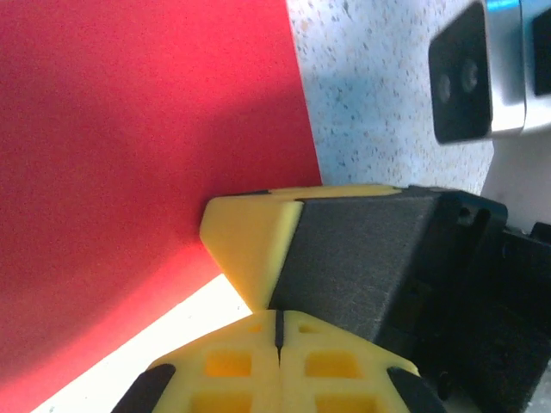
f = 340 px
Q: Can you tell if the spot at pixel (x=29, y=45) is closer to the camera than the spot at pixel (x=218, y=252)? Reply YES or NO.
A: YES
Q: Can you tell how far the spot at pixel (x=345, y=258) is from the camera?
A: roughly 8.9 cm
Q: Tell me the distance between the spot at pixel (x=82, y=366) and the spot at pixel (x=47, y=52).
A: roughly 8.9 cm
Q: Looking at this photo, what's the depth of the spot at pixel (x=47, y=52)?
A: roughly 8.1 cm
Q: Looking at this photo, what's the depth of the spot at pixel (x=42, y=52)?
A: roughly 8.1 cm
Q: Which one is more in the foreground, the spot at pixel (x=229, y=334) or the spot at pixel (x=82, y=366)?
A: the spot at pixel (x=229, y=334)
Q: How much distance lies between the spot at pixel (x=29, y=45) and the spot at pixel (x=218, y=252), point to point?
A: roughly 7.2 cm
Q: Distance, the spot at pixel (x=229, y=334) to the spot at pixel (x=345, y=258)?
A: roughly 3.5 cm
